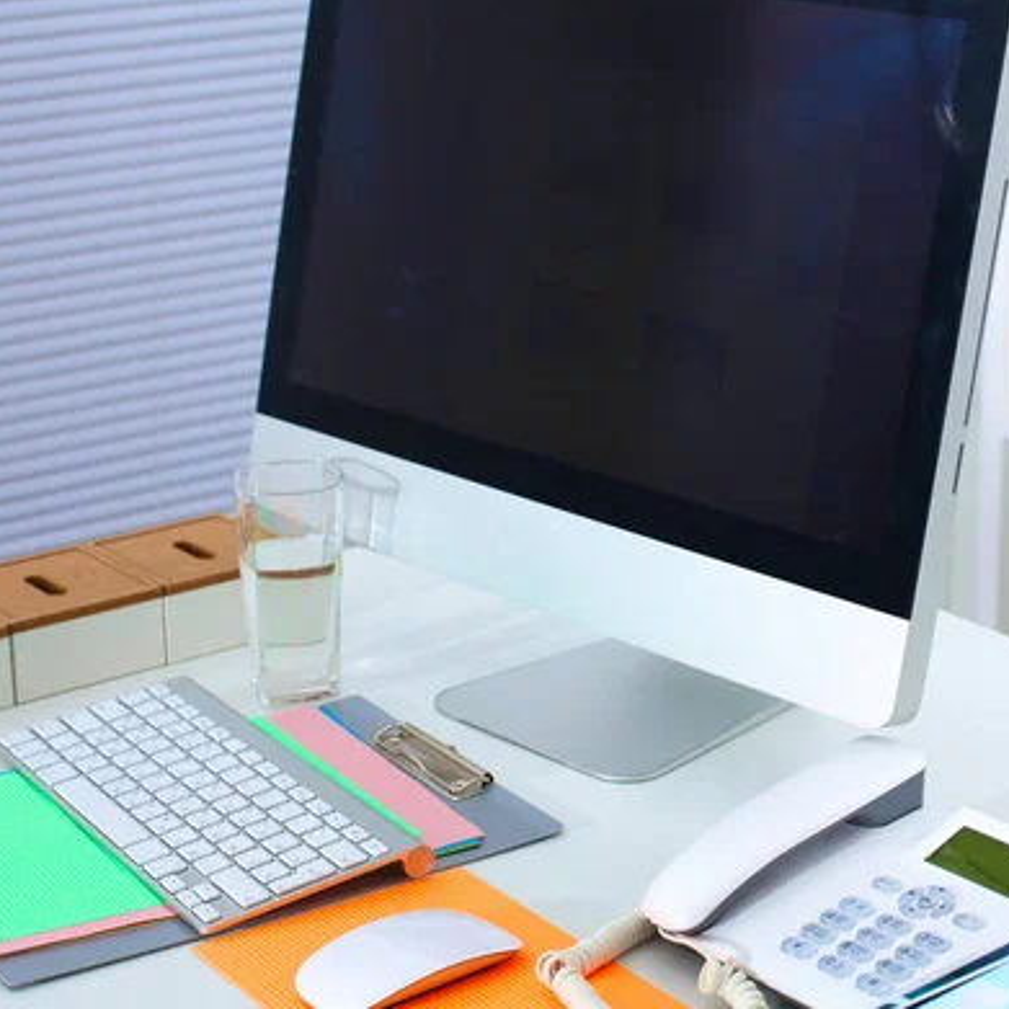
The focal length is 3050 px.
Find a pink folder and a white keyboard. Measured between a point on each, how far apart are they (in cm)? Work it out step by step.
Pink folder: at (378, 778), depth ≈ 184.2 cm
White keyboard: at (202, 803), depth ≈ 179.2 cm
Offset in the image plane ≈ 9.9 cm
Depth offset = 184.2 − 179.2 = 5.0 cm
Distance = √(offset in the image plane² + depth offset²) = √(9.9² + 5.0²) = 11.1 cm
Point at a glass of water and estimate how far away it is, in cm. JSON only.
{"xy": [292, 576], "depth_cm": 194.5}
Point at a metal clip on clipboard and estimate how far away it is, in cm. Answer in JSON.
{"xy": [432, 762], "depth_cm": 186.3}
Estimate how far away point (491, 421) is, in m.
1.920
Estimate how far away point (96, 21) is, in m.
2.841
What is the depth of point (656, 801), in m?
1.837
